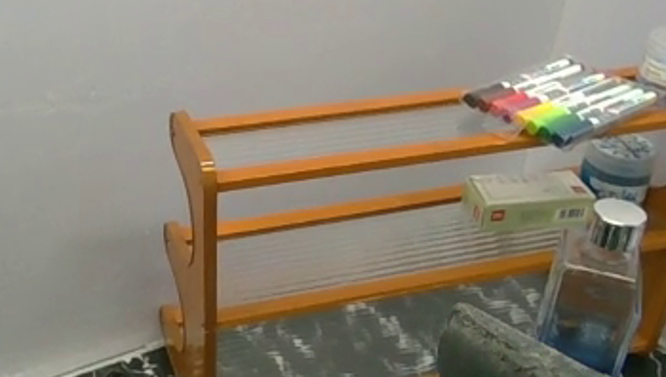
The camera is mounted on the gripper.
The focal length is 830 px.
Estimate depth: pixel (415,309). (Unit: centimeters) The depth is 96 cm.
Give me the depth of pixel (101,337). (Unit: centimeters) 84 cm from the camera.
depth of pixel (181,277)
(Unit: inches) Somewhere near 28 in.
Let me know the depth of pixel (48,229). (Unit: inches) 30 in.
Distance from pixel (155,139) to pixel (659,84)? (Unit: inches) 18 in or so.
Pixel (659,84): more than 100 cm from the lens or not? No.
